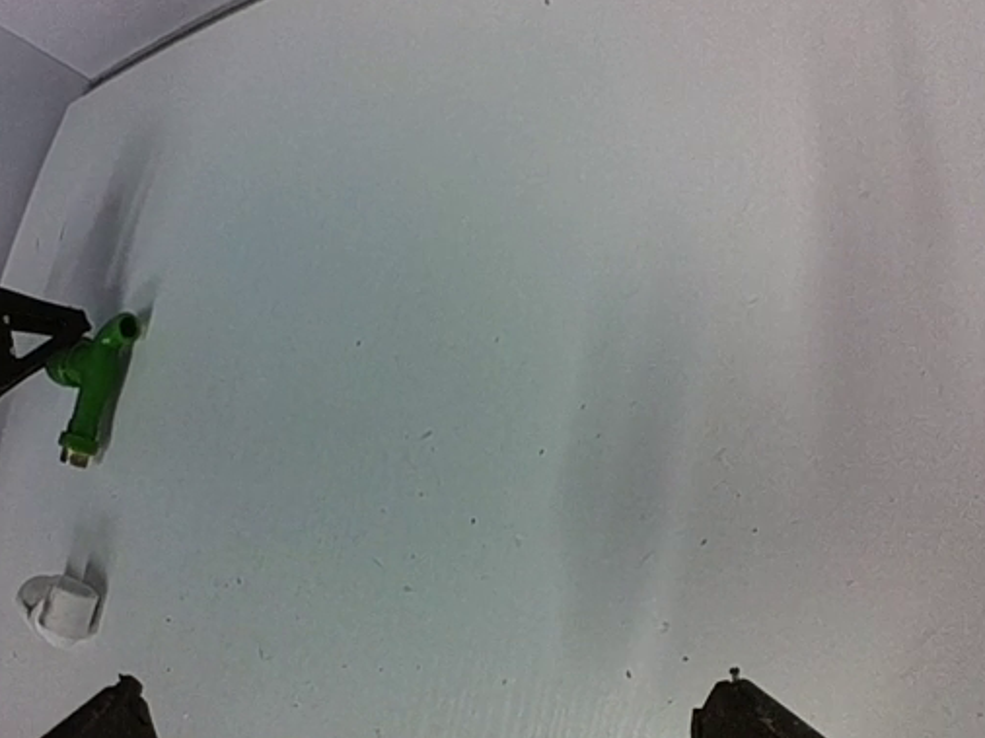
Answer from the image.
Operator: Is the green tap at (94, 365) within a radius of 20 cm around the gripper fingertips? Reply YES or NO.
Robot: NO
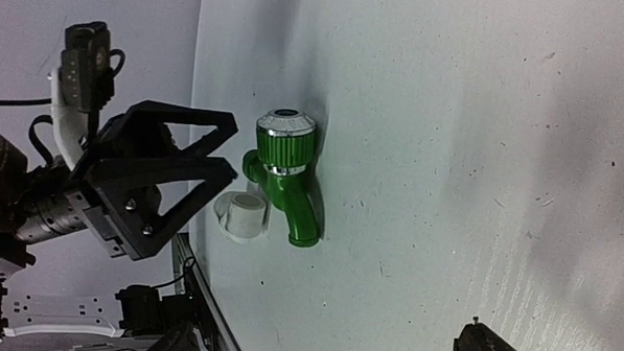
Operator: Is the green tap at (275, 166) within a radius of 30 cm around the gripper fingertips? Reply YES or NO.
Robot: YES
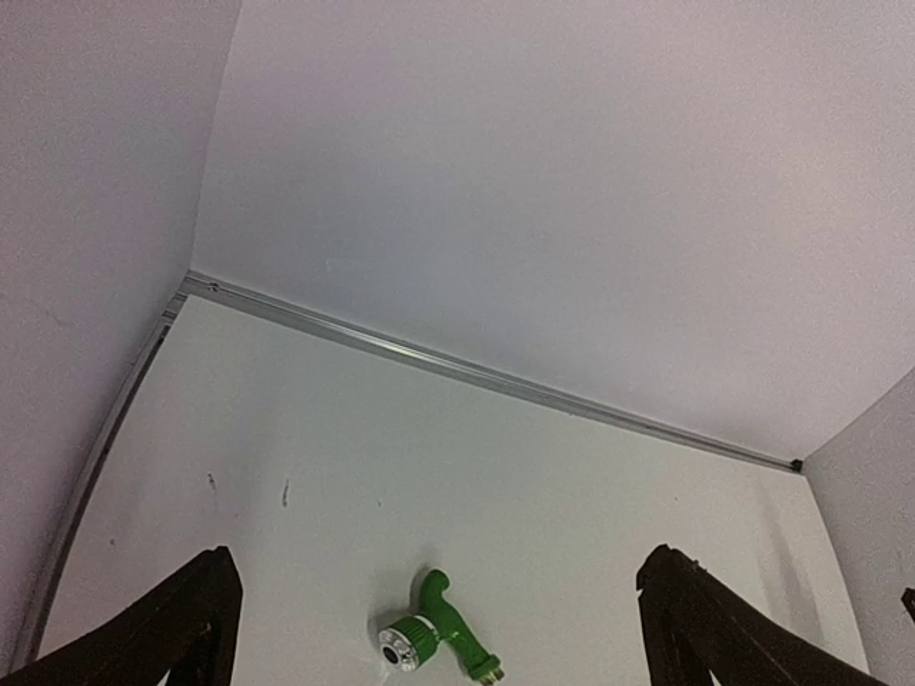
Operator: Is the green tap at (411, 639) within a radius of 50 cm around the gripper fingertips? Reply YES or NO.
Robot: YES
